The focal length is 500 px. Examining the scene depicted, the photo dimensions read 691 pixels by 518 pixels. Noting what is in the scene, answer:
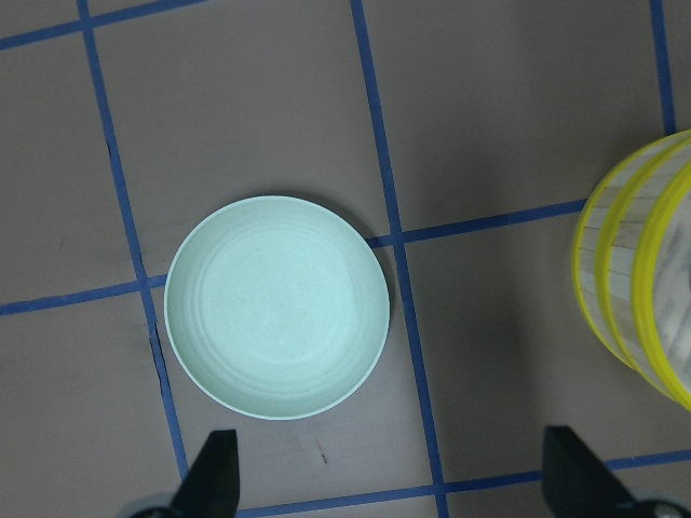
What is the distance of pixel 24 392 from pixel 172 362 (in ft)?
0.52

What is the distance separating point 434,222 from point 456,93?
114 mm

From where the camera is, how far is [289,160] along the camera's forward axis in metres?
0.45

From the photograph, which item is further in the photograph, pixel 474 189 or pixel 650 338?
pixel 474 189

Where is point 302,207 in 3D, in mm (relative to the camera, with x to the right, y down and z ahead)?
(-41, -44, 435)

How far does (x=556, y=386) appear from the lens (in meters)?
0.45

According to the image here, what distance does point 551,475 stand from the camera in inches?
5.60

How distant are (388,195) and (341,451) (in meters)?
0.25

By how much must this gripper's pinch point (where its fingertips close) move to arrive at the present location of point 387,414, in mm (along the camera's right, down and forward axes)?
(23, 89, 308)

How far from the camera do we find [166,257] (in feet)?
1.54

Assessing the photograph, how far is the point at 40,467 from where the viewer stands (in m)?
0.50

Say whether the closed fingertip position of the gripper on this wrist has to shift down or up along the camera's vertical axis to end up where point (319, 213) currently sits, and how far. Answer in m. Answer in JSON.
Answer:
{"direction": "up", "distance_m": 0.098}

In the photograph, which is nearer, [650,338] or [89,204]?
[650,338]

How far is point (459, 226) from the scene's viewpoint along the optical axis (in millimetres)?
446

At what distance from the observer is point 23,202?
0.47 metres

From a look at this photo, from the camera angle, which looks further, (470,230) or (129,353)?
(129,353)

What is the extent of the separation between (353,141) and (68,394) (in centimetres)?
37.1

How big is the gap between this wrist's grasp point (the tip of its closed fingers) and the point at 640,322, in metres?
0.24

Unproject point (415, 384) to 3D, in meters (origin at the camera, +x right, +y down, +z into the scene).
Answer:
(0.060, 0.118, 0.464)

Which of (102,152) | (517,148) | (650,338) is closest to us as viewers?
(650,338)

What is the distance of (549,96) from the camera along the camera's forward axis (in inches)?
16.89

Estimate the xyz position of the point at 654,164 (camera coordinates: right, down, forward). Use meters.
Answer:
(0.218, -0.067, 0.357)

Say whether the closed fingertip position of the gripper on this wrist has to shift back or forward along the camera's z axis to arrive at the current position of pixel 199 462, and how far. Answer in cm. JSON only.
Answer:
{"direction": "back", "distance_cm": 3.4}

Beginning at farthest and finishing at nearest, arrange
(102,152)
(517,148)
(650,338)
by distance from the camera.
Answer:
(102,152) > (517,148) > (650,338)

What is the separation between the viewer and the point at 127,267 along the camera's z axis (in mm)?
473

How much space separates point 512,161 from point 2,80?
47.5cm

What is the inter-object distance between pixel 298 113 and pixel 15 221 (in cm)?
29.2
